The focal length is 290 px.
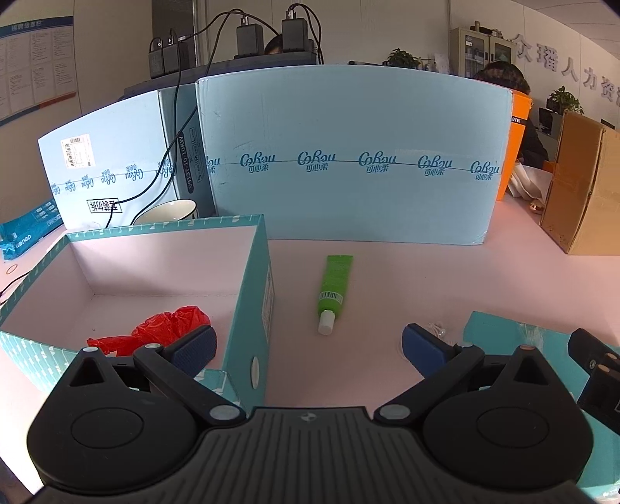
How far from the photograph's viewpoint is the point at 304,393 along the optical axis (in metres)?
0.257

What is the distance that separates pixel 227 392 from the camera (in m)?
0.155

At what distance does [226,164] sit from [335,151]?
16.2 centimetres

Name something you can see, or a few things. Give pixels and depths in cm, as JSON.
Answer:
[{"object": "pale blue carton", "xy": [349, 163], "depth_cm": 38.9}]

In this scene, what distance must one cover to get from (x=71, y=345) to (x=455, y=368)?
434mm

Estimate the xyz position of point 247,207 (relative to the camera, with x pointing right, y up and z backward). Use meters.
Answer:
(-0.096, 0.083, -0.447)

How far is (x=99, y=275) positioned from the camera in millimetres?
344

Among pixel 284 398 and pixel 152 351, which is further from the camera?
pixel 284 398

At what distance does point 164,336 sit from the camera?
0.814 feet

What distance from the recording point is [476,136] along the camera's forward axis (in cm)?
33.8

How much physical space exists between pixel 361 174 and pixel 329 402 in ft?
0.987

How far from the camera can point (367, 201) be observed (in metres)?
0.420

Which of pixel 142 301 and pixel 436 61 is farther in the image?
pixel 436 61

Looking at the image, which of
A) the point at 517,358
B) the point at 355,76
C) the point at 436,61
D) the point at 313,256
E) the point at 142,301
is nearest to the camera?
the point at 517,358

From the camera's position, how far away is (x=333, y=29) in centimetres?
280.2

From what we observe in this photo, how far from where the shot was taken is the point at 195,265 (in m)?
0.343

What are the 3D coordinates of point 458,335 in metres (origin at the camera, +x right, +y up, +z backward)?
(0.175, -0.087, -0.300)

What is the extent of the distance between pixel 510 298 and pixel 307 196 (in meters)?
0.337
